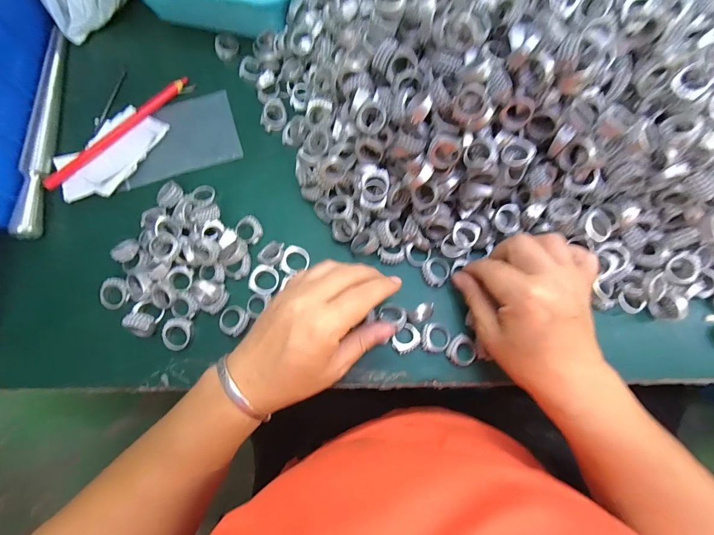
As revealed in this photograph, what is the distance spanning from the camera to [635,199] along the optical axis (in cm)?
28.2

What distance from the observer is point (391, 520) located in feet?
0.601

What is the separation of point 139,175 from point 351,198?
0.209 meters

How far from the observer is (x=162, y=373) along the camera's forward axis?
0.292 m

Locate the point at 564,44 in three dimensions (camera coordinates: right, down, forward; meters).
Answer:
(0.140, -0.152, 0.233)

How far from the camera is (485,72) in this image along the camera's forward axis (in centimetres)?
24.0

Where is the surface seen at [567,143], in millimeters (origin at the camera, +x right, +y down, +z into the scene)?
(158, -93, 258)

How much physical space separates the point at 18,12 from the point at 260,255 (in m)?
0.342

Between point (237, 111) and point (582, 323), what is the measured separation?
1.170 ft

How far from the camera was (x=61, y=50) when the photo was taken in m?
0.350

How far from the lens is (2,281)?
12.09 inches

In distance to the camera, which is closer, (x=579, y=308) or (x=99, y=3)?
(x=579, y=308)

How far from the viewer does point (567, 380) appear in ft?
0.735

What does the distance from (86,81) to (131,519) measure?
411 millimetres

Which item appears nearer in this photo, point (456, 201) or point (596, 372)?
point (596, 372)

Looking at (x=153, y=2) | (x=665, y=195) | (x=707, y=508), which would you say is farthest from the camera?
(x=153, y=2)

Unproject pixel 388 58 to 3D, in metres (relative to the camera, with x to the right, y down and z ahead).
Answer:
(0.024, -0.162, 0.265)

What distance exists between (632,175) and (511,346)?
16.1cm

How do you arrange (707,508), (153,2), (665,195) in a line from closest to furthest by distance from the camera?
1. (707,508)
2. (665,195)
3. (153,2)

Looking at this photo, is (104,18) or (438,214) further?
(104,18)

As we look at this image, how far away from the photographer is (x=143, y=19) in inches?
15.04

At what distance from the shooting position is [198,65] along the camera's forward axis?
1.187 ft

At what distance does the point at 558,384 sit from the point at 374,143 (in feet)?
0.719
